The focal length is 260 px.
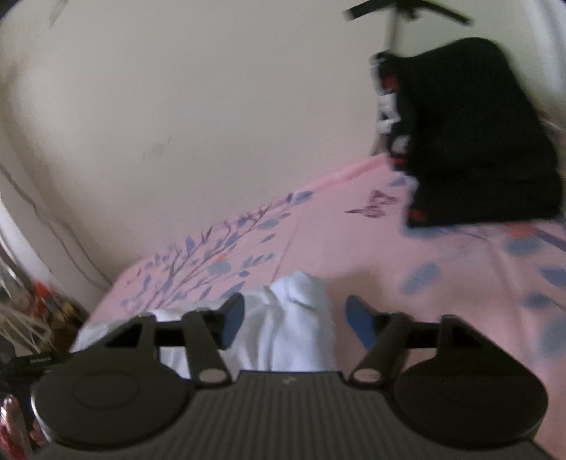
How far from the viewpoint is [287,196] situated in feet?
1.479

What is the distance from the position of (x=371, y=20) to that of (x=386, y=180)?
0.233 meters

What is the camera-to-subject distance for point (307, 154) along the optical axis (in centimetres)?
40.9

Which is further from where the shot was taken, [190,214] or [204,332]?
[190,214]

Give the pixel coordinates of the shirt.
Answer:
[297,318]

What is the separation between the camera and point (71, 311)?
639 mm

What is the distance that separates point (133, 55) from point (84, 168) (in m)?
0.325

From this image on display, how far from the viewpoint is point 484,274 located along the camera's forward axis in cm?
15.4

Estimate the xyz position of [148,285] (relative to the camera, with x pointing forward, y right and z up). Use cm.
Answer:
(50.2, -30.7, -10.4)

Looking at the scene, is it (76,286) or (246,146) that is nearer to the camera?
(246,146)

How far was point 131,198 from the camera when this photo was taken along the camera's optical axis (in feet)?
1.730

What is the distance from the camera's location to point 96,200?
543 millimetres

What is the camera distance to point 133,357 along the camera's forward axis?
2.20 inches

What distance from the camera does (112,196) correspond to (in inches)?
20.89

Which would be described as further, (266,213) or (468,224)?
(266,213)

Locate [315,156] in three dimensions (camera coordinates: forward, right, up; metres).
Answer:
(0.409, 0.039, 0.129)

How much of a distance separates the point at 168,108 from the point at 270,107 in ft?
0.623

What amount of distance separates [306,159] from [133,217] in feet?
1.439
